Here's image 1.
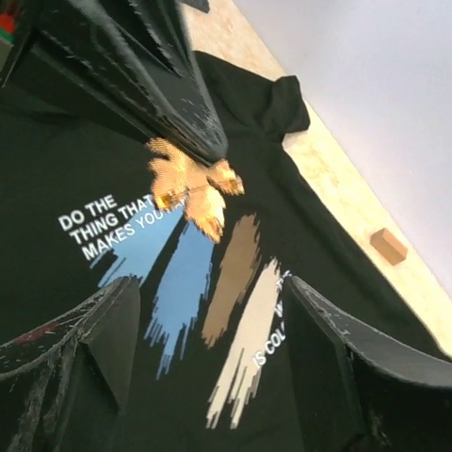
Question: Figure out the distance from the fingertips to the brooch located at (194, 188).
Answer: About 3.9 centimeters

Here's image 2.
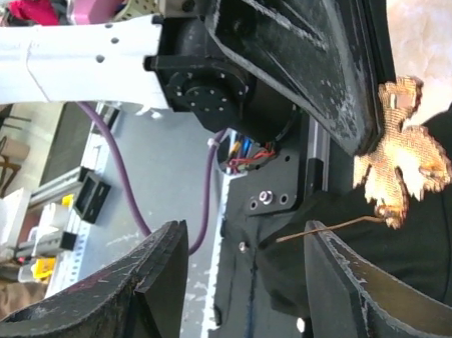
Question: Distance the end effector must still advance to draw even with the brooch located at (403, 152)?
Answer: About 0.6 centimeters

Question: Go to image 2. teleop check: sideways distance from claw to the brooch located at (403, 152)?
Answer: Right 4.8 centimeters

